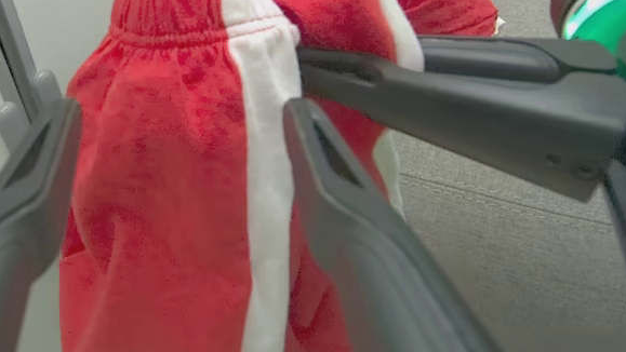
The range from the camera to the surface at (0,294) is 0.068 metres.
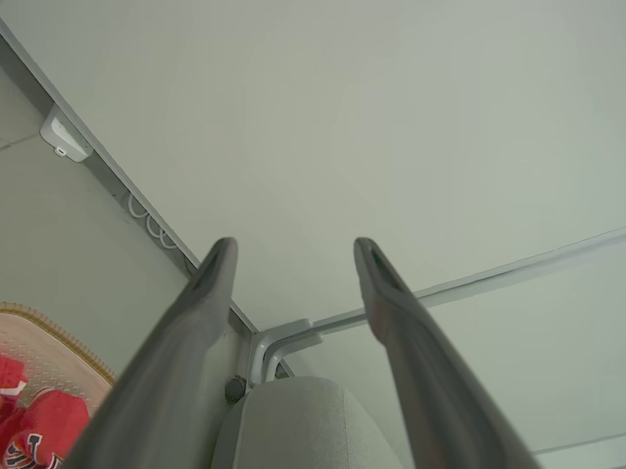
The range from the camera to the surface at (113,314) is 0.612 metres.
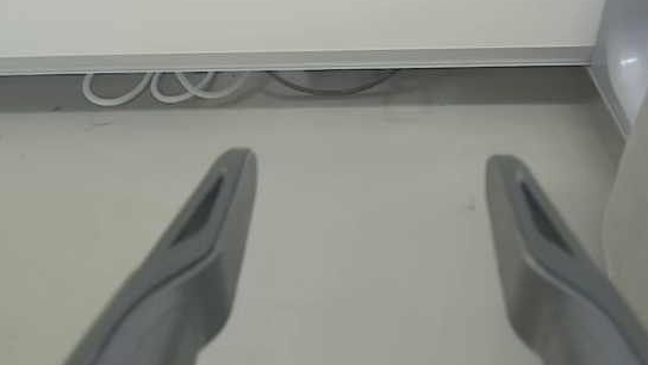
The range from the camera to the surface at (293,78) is 0.639 metres.
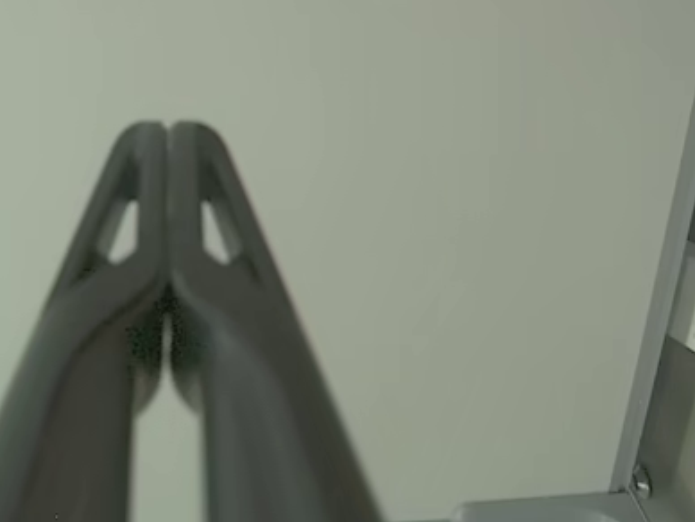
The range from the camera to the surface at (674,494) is 1.078 metres.
